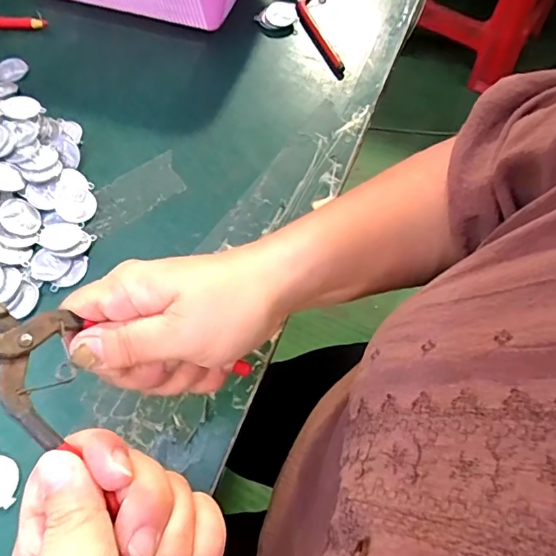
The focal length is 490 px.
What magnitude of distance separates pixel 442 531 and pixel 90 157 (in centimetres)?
35.8

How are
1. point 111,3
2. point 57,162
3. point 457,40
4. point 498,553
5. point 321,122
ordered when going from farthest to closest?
point 457,40
point 111,3
point 321,122
point 57,162
point 498,553

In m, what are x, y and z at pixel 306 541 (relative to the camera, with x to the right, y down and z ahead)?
(0.016, 0.156, 0.300)

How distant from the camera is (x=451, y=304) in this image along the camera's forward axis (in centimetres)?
23.1

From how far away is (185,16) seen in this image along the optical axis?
441mm

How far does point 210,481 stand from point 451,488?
155 millimetres

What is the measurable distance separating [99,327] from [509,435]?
0.172m

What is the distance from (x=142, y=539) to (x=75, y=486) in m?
0.030

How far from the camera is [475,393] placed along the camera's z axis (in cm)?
20.2

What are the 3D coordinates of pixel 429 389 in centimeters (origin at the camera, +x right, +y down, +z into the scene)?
(6.5, 4.8, 21.7)

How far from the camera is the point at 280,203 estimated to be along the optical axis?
38.0cm

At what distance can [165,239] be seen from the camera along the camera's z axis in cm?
36.7

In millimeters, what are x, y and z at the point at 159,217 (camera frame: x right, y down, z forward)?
(-92, -47, 374)

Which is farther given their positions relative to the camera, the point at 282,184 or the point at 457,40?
the point at 457,40

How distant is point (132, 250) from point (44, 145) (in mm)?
117

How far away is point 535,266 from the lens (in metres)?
0.206

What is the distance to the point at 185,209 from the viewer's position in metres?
0.378

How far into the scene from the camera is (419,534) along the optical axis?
18.6cm

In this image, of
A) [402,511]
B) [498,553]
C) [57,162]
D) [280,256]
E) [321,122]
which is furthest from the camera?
[321,122]

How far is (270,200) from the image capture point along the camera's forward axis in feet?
1.251

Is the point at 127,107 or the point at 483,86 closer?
the point at 127,107

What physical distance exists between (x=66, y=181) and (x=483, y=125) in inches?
11.67

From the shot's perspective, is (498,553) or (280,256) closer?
(498,553)
